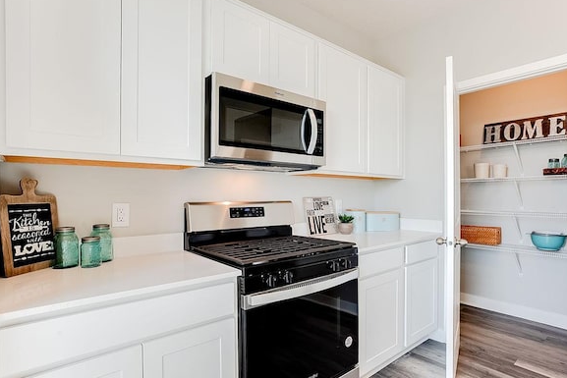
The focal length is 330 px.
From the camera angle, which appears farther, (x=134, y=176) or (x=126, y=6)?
(x=134, y=176)

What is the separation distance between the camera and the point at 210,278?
1.30m

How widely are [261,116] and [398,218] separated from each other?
170cm

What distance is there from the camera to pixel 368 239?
7.62 feet

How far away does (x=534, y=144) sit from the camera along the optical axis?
304 centimetres

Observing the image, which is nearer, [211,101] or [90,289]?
[90,289]

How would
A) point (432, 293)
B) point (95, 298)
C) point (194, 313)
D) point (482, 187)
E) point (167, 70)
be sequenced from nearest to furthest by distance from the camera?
point (95, 298) → point (194, 313) → point (167, 70) → point (432, 293) → point (482, 187)

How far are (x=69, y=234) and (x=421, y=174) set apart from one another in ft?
8.31

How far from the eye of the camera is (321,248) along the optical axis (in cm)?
172

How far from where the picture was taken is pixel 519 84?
3229 mm

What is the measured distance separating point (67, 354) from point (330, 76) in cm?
204

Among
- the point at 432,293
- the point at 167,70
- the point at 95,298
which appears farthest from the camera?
the point at 432,293

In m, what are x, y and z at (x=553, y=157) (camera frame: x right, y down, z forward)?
(2.50, -0.29, 2.92)

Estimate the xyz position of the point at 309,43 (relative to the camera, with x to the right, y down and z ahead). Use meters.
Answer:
(0.17, -0.93, 2.10)

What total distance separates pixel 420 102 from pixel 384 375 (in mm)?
2179

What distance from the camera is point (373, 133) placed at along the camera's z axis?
8.45ft

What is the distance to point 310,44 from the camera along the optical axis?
2110mm

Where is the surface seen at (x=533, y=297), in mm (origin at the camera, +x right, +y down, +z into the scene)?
(2421, 1049, 3042)

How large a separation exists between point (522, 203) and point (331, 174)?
216cm

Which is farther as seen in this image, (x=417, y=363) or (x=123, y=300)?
(x=417, y=363)

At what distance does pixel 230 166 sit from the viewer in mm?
1873

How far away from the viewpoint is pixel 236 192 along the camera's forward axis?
210cm

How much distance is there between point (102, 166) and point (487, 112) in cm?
368
